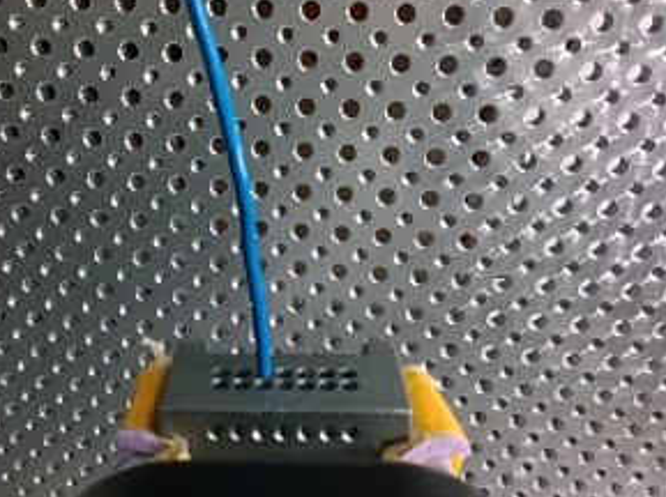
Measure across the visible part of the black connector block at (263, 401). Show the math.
Actual span ≈ 4.1 cm
Edges: (160, 401), (406, 401)
Span in pixels = 406 − 160 = 246 px
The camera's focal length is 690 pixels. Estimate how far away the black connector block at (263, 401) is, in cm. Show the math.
Distance from the camera = focal length × actual span / span in pixels = 690 × 4.1 / 246 = 11.5 cm
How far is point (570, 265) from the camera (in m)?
0.337
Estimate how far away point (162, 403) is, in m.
0.115
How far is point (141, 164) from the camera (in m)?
0.333
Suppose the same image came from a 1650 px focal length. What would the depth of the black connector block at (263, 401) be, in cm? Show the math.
Distance from the camera = focal length × actual span / span in pixels = 1650 × 4.1 / 246 = 27.5 cm
